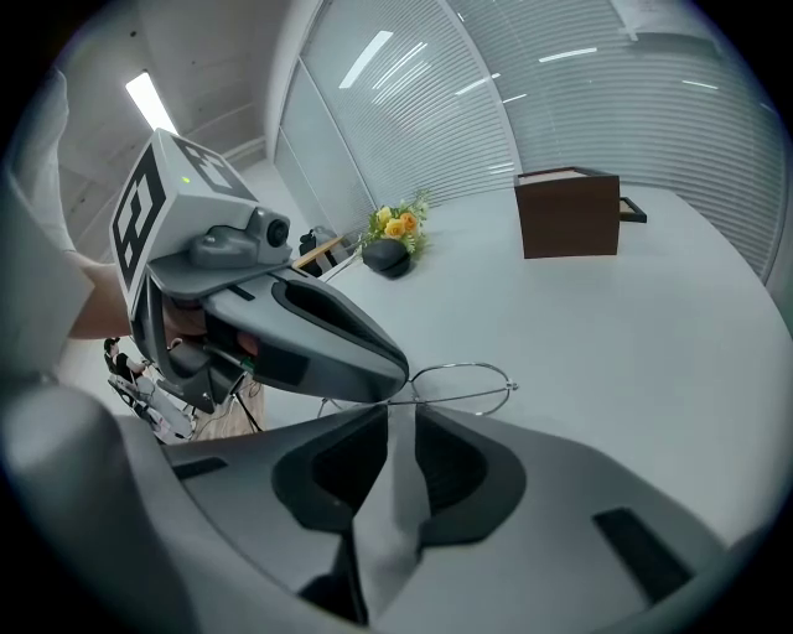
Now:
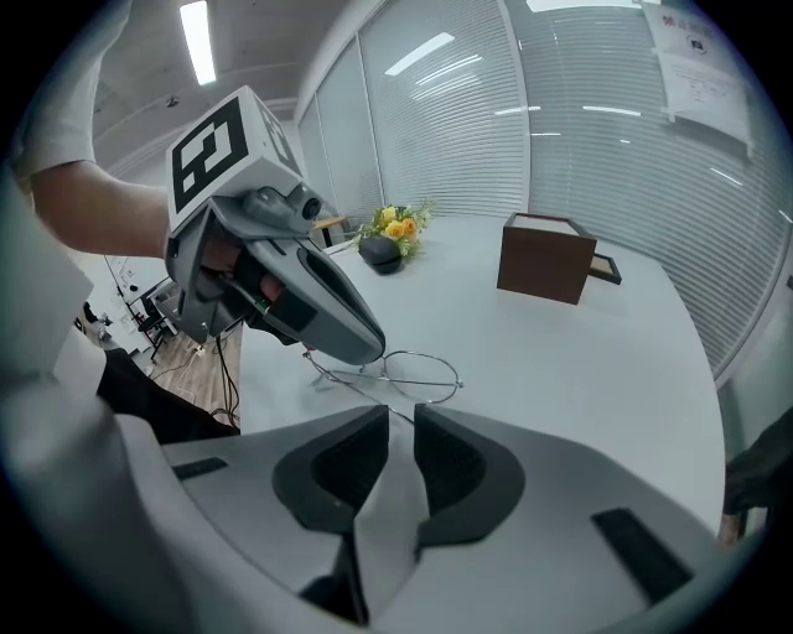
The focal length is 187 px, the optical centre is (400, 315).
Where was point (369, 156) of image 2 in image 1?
[351, 170]
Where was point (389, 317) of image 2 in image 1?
[412, 323]
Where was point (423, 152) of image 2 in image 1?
[401, 150]
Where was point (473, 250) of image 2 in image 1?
[483, 228]
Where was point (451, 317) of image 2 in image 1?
[483, 306]
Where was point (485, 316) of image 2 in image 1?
[521, 294]
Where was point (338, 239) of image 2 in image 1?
[341, 256]
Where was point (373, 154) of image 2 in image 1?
[353, 166]
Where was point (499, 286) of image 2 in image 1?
[527, 256]
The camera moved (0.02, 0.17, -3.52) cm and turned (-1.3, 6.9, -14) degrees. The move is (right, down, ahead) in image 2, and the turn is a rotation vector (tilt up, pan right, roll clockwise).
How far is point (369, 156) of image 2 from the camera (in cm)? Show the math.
In image 1: (351, 170)
Lens distortion: too large to triangulate
Depth by eye ≈ 124.3 cm
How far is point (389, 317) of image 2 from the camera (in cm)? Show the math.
In image 1: (412, 323)
Lens distortion: small
Corrected for the turn = (412, 323) rotated by (1.3, -6.9, 14) degrees = (388, 319)
Parallax in y = 319 − 317 = 2 px, too small to triangulate
Depth by eye ≈ 25.8 cm
